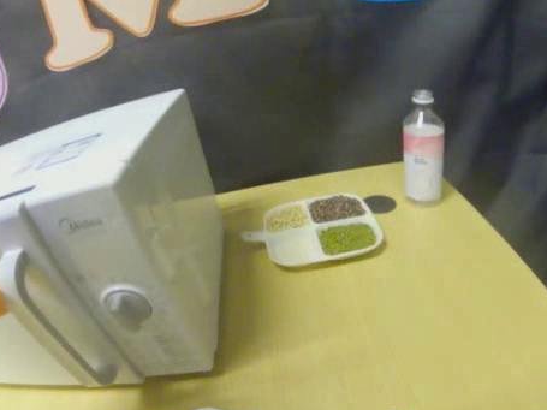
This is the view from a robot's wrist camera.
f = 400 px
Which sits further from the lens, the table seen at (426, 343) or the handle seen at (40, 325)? the table
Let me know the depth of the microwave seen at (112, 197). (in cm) 24.0 cm
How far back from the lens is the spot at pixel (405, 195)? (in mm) 564 mm
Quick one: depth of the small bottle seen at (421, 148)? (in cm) 50.4 cm
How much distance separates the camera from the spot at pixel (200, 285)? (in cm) 37.1 cm
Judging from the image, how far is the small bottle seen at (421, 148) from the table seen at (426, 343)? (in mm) 301 mm
